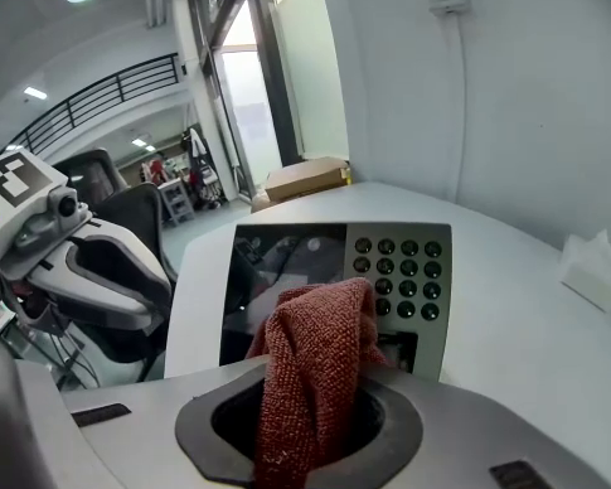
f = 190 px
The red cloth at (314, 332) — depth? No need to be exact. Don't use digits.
seven centimetres
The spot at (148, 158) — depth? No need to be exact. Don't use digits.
three hundred forty centimetres
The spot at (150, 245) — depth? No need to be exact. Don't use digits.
fifty-six centimetres
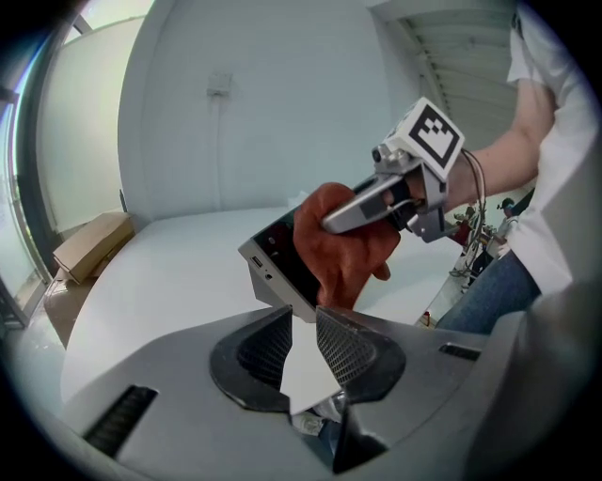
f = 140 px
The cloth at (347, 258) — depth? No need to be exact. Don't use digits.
seventeen centimetres
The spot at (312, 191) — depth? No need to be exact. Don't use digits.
seventy-two centimetres
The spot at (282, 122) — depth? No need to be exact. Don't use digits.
fifty centimetres
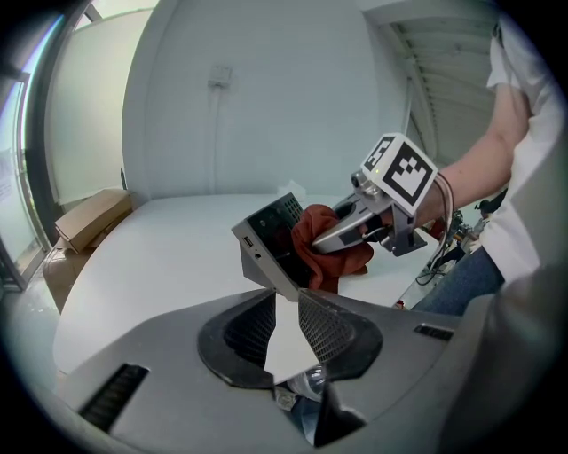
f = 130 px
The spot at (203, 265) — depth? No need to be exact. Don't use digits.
twenty-one centimetres
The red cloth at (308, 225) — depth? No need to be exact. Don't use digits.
twenty centimetres
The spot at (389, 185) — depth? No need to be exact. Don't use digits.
twelve centimetres
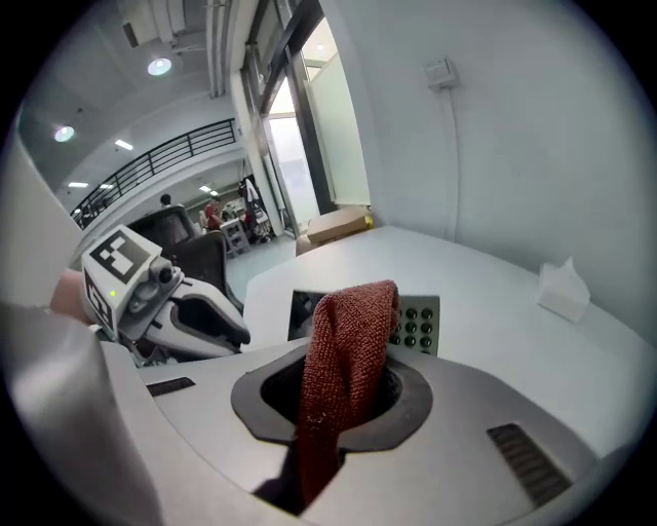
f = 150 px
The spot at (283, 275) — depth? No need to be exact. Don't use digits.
forty-six centimetres
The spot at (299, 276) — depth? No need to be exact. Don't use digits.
forty-three centimetres
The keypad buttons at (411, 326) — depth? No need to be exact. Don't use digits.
twelve centimetres
